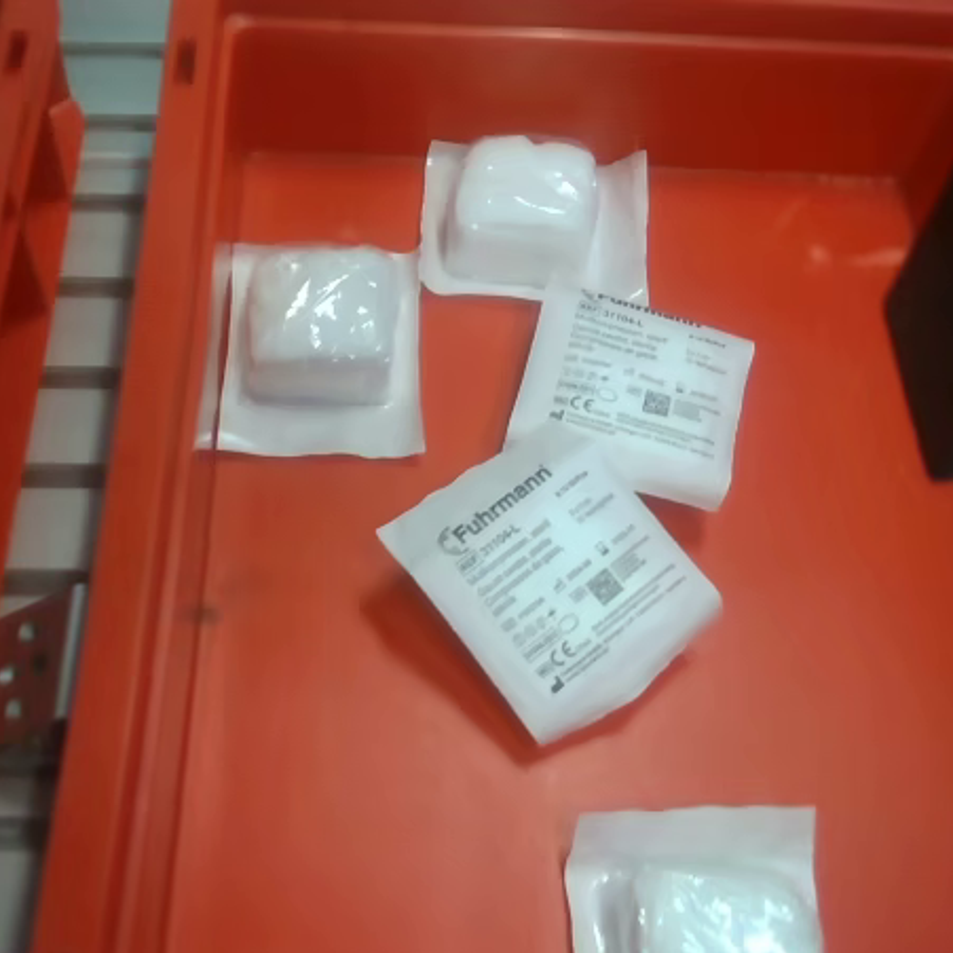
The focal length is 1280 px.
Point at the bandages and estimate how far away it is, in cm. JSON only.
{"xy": [550, 586], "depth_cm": 38.4}
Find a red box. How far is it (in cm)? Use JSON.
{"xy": [320, 848], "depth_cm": 37.6}
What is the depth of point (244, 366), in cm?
44.7
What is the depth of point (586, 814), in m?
0.383
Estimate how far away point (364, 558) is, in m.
0.421
